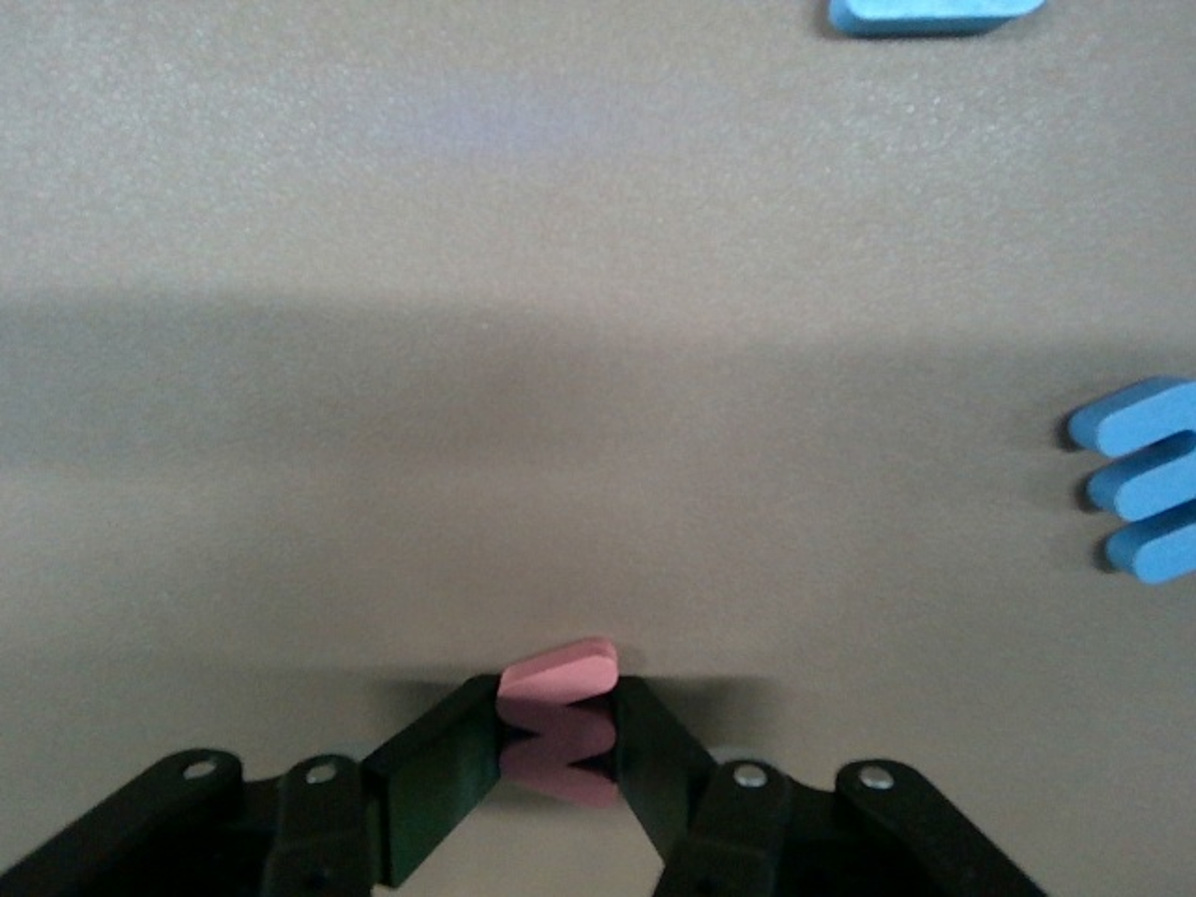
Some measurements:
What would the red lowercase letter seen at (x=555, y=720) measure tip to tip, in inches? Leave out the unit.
1.2
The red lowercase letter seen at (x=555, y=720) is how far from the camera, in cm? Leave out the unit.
14.1
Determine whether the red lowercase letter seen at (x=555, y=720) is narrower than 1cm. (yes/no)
no
